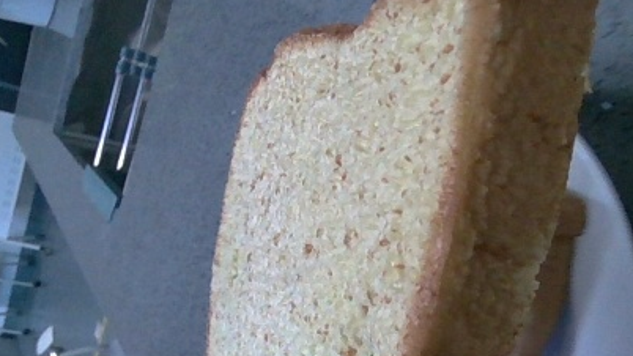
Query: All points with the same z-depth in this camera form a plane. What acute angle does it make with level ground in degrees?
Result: 59 deg
